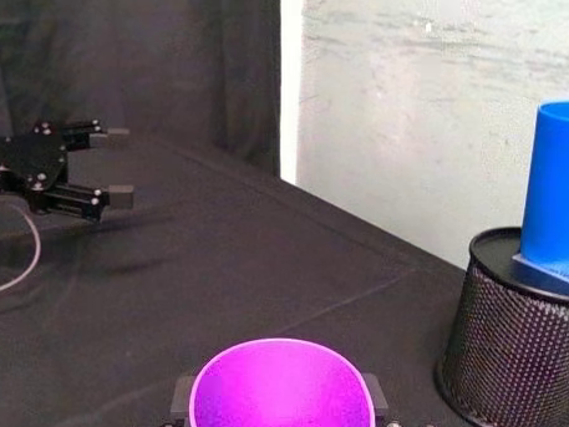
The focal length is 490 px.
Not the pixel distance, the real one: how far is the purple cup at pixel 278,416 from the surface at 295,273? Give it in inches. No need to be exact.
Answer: 11 in.
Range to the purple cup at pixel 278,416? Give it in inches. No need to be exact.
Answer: 7 in.
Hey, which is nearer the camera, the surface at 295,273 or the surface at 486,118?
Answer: The surface at 295,273.
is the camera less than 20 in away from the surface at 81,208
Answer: Yes.
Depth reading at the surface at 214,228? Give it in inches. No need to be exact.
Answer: 21 in.
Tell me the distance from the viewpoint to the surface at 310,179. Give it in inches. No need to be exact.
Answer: 43 in.
